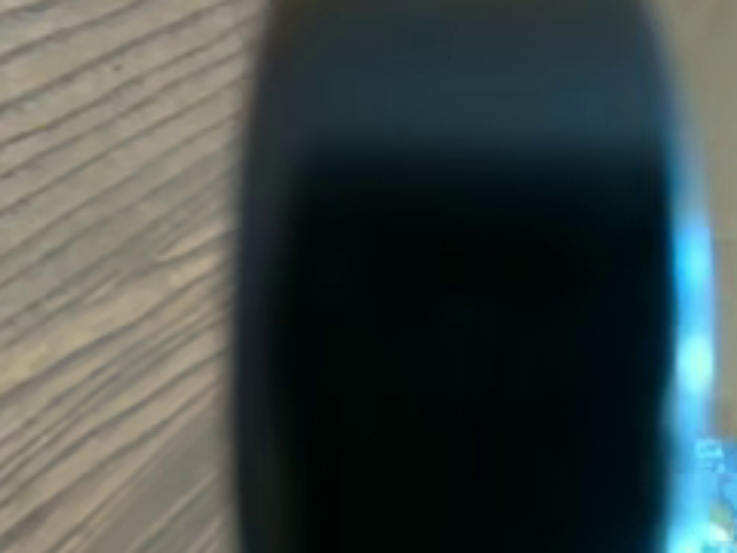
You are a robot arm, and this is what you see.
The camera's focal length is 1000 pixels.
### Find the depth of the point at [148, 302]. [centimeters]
29.3

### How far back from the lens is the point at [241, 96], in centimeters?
34.9

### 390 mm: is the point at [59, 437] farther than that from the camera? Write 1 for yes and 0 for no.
0

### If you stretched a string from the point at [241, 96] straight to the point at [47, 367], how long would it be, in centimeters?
13.4

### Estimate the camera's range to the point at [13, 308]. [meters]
0.240

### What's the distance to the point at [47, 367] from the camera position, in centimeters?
25.0

